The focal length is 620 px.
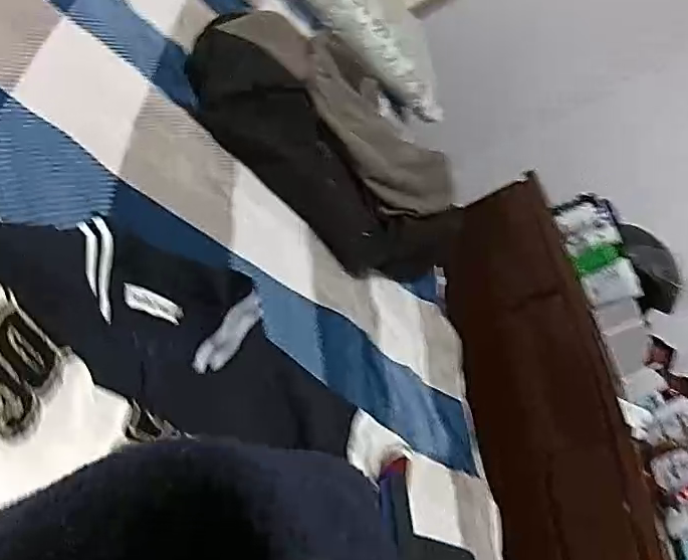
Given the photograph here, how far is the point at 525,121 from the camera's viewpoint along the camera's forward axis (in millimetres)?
2171

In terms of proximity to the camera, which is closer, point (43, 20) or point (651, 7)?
point (43, 20)

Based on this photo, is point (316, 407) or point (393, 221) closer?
point (316, 407)

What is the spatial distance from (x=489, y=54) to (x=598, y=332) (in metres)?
1.11

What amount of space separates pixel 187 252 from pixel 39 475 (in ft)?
1.05

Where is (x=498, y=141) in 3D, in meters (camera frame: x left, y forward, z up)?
(-0.564, 2.196, 0.521)

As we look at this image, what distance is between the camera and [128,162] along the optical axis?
1.970 ft

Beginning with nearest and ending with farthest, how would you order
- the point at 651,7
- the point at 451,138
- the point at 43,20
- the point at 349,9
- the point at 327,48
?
the point at 43,20
the point at 327,48
the point at 349,9
the point at 651,7
the point at 451,138

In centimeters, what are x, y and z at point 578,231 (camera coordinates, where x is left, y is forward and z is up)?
(-58.0, 146.3, 13.0)

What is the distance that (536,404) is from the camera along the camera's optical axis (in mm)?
1259

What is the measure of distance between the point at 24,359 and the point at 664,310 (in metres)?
1.49

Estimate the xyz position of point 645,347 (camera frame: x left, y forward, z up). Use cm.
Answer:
(-71.2, 133.1, -14.5)

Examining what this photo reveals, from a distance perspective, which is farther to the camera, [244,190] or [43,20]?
[244,190]

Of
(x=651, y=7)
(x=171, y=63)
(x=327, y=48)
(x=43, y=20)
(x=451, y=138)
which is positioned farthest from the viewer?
(x=451, y=138)

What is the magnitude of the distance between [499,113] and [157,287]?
1901mm

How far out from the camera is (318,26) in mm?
1308

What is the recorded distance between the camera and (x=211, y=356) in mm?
533

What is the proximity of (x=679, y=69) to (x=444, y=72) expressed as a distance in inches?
33.00

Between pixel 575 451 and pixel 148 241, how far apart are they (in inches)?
37.75

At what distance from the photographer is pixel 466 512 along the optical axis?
0.84 m

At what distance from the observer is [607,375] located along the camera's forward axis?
1193mm

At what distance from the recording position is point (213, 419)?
0.49 metres

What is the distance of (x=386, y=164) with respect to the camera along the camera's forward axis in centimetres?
91.0
